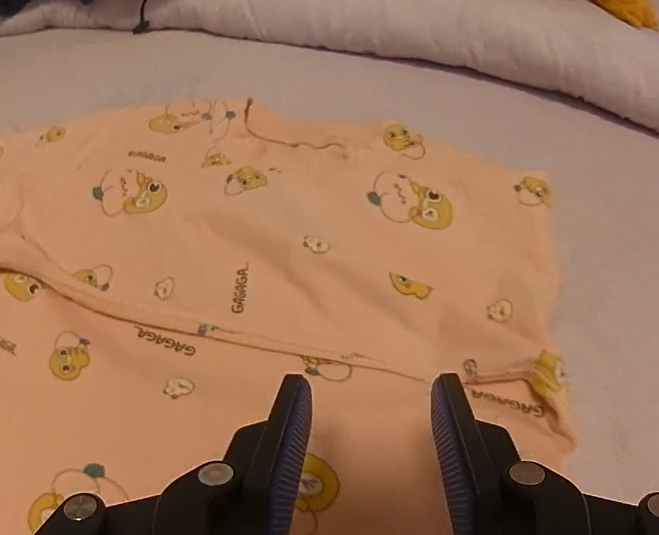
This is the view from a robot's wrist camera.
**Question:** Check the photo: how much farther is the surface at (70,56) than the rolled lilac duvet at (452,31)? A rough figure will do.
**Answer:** 93 millimeters

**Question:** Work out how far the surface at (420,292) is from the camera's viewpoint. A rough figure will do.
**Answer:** 204 millimeters

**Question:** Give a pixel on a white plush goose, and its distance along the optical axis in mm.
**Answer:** Can't see any white plush goose

